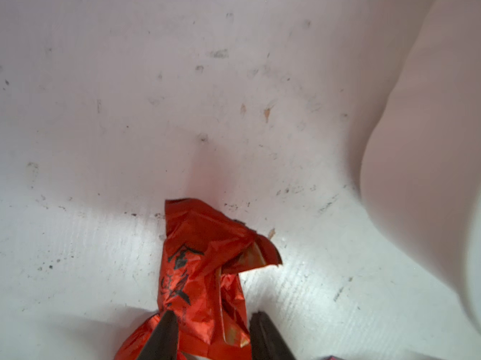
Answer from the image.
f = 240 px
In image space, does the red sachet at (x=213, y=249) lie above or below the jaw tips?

above

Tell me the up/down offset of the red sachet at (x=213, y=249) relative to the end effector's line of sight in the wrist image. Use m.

up 0.016 metres

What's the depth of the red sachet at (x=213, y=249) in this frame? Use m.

around 0.110 metres

